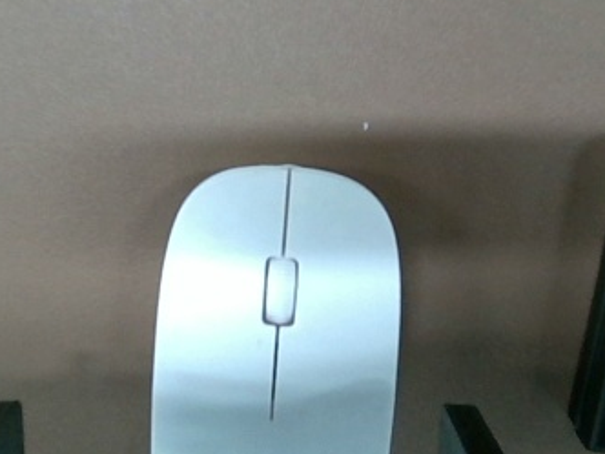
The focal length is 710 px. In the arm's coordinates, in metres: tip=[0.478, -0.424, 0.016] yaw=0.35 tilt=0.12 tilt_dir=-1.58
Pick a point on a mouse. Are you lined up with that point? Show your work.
Mouse: pixel (277, 332)
Where the gripper would land: (235, 405)
Offset right in the image ≈ 0.010 m
Offset up in the image ≈ 0.019 m
Image right, in the arm's axes = (cos(yaw), sin(yaw)) = (cos(0.35), sin(0.35)) = (0.939, 0.343)
Image up, in the arm's axes = (-sin(yaw), cos(yaw)) = (-0.343, 0.939)
Move = offset right × image right + offset up × image up = 0.010 × (0.939, 0.343) + 0.019 × (-0.343, 0.939) = (0.003, 0.021) m
New position = tip + move = (0.478, -0.424) + (0.003, 0.021) = (0.481, -0.403) m
Length of the move = √(0.003² + 0.021²) = 0.021 m
Lined up (within 0.02 m)? 0.021 ≥ 0.02, so no
